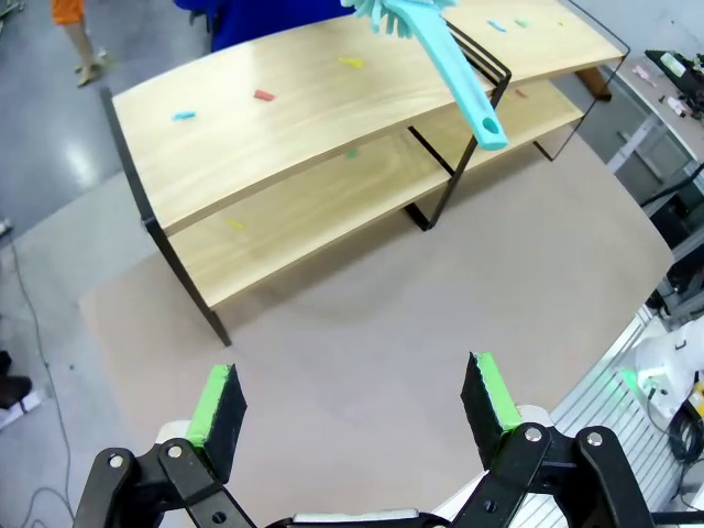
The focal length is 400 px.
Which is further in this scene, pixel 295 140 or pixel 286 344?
pixel 286 344

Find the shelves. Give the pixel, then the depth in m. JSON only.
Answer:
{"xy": [298, 121], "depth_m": 0.353}

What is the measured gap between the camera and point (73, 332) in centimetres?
136.5

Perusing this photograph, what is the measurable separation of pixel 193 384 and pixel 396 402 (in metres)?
0.315

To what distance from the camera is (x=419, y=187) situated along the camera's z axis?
565 mm

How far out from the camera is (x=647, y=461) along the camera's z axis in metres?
0.702

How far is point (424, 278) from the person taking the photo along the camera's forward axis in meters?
0.684

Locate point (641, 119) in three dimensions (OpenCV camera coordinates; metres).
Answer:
(2.465, -1.297, 2.612)

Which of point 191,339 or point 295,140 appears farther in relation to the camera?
point 191,339

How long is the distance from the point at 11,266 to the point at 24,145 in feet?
2.769

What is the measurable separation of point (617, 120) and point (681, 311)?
1754 mm

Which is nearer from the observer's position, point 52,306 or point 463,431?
point 463,431

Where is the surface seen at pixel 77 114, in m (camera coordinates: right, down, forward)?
(-1.665, -0.937, 1.861)

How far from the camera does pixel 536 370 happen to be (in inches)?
25.00

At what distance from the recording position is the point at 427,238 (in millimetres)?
719

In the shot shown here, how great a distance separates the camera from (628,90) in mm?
2686

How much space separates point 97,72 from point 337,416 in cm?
271.4

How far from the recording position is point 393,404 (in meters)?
0.588
